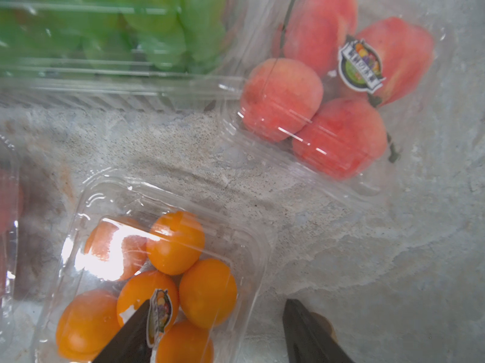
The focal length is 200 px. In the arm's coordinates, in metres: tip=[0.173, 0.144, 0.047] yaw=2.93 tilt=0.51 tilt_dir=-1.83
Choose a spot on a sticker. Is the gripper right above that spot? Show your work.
Sticker: at (360, 63)
Going straight down, the gripper lands at: (220, 300)
Gap right in the picture ~ 0.069 m
Gap up in the picture ~ 0.112 m
Picture right, in the arm's axes = (cos(yaw), sin(yaw)) = (cos(2.93), sin(2.93)) = (-0.978, 0.210)
Picture up, in the arm's axes = (-sin(yaw), cos(yaw)) = (-0.210, -0.978)
Move = gap right * picture right + gap up * picture up = 0.069 * (-0.978, 0.210) + 0.112 * (-0.210, -0.978) = (-0.091, -0.095) m
New position = tip + move = (0.173, 0.144) + (-0.091, -0.095) = (0.082, 0.049) m
Length of the move = sqrt((-0.091)**2 + (-0.095)**2) = 0.132 m
Lined up (within 0.02 m)? 0.132 >= 0.02, so no
